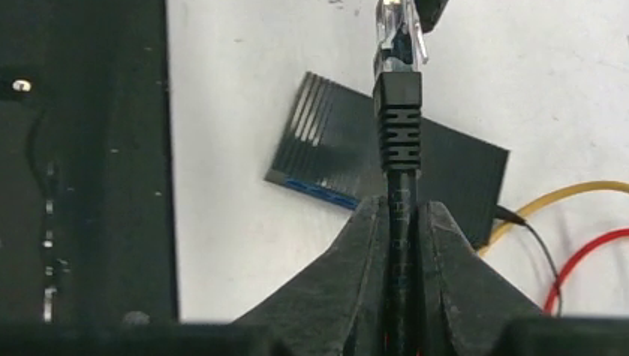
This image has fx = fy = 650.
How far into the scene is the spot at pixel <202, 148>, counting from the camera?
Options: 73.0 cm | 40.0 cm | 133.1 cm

40.0 cm

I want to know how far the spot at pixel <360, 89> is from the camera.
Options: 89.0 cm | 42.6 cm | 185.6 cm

42.6 cm

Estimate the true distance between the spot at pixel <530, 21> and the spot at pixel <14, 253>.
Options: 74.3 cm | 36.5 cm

36.5 cm

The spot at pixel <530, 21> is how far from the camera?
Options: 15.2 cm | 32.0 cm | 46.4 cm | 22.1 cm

46.4 cm

